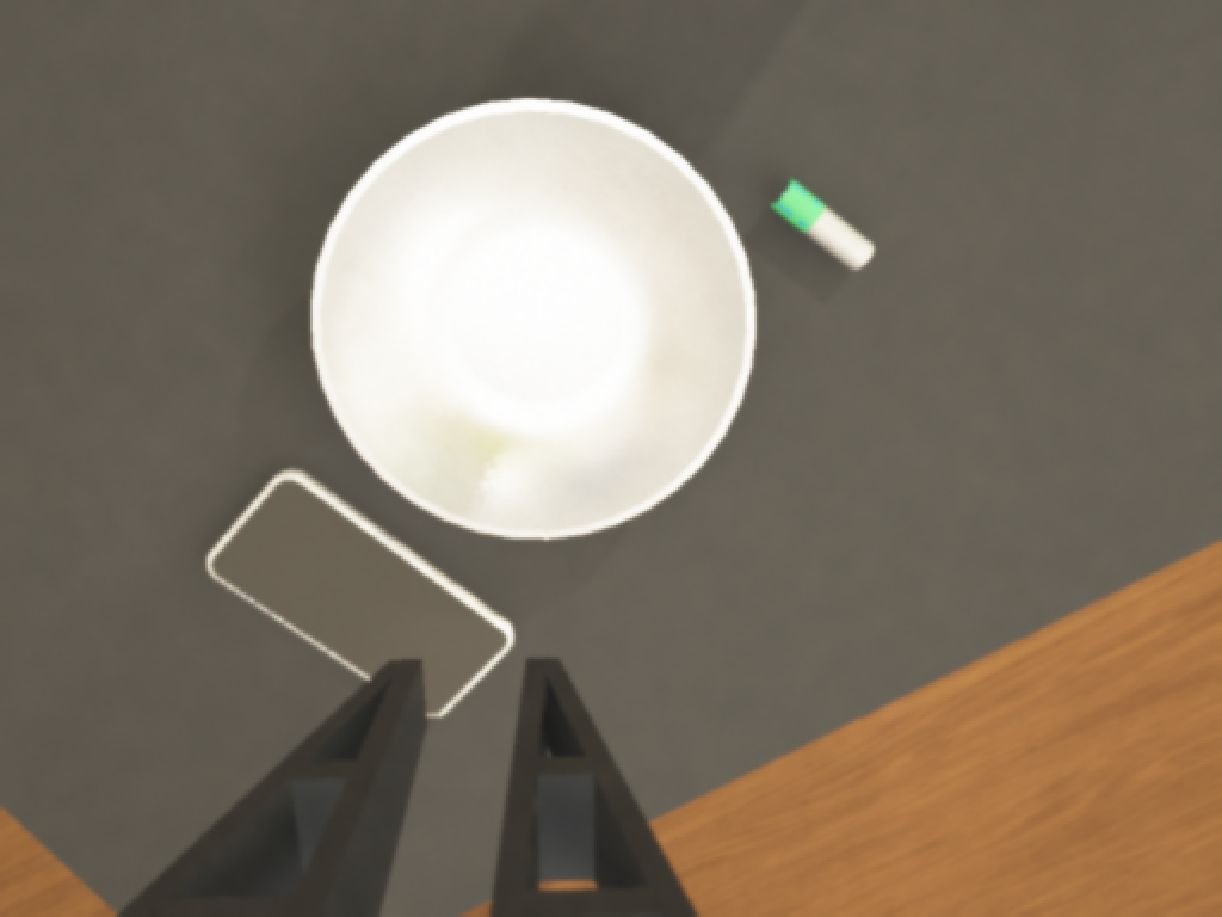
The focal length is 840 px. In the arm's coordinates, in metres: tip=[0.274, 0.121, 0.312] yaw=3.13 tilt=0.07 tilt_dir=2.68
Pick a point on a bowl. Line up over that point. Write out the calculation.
Bowl: pixel (533, 318)
Where the gripper would land: (511, 328)
Offset right in the image ~ 0.010 m
Offset up in the image ~ 0.004 m
Image right, in the arm's axes = (cos(yaw), sin(yaw)) = (cos(3.13), sin(3.13)) = (-1.000, 0.012)
Image up, in the arm's axes = (-sin(yaw), cos(yaw)) = (-0.012, -1.000)
Move = offset right * image right + offset up * image up = 0.010 * (-1.000, 0.012) + 0.004 * (-0.012, -1.000) = (-0.010, -0.004) m
New position = tip + move = (0.274, 0.121) + (-0.010, -0.004) = (0.264, 0.117) m
Length of the move = sqrt((-0.010)**2 + (-0.004)**2) = 0.011 m
Lined up to begin with (within 0.02 m)? 0.011 < 0.02, so yes
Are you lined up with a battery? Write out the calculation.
Battery: pixel (822, 225)
Where the gripper would land: (511, 328)
Offset right in the image ~ 0.139 m
Offset up in the image ~ 0.045 m
Image right, in the arm's axes = (cos(yaw), sin(yaw)) = (cos(3.13), sin(3.13)) = (-1.000, 0.012)
Image up, in the arm's axes = (-sin(yaw), cos(yaw)) = (-0.012, -1.000)
Move = offset right * image right + offset up * image up = 0.139 * (-1.000, 0.012) + 0.045 * (-0.012, -1.000) = (-0.140, -0.043) m
New position = tip + move = (0.274, 0.121) + (-0.140, -0.043) = (0.134, 0.078) m
Length of the move = sqrt((-0.140)**2 + (-0.043)**2) = 0.146 m
Lined up (within 0.02 m)? 0.146 >= 0.02, so no
